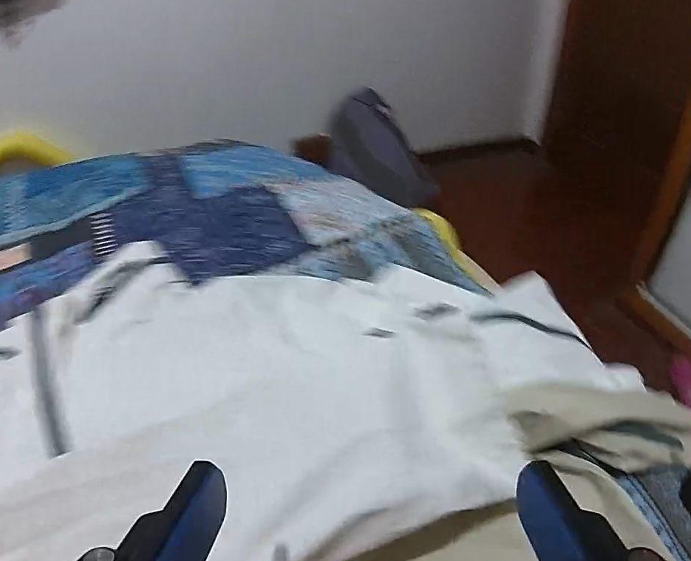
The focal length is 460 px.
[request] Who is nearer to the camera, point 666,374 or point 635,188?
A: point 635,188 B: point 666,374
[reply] B
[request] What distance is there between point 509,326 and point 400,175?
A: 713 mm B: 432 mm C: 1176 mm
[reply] C
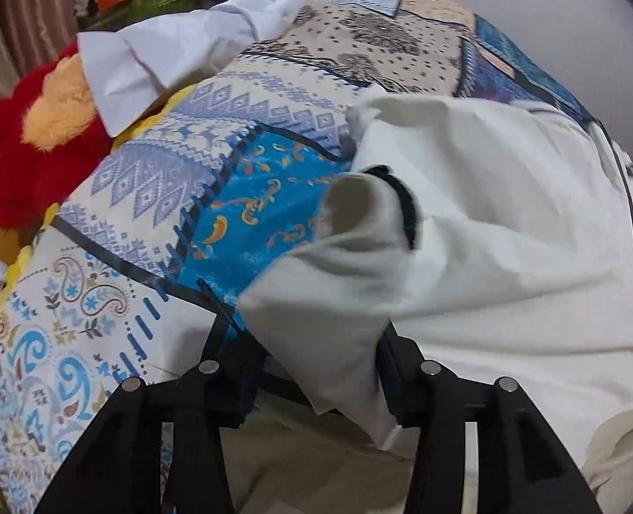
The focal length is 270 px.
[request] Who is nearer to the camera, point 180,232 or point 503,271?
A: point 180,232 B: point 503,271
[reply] B
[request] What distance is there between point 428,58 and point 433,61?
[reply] 7 mm.
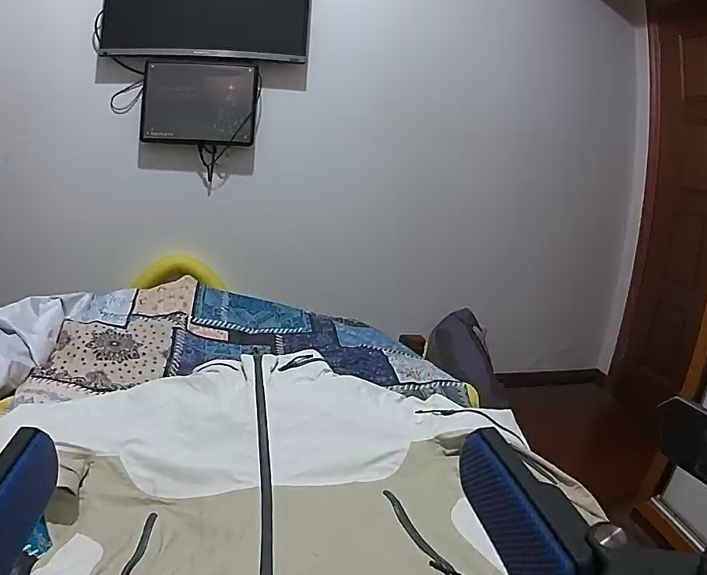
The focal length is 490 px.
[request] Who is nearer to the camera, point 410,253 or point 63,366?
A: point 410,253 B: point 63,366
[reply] B
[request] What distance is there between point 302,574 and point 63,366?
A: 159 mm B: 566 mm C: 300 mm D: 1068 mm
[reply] B
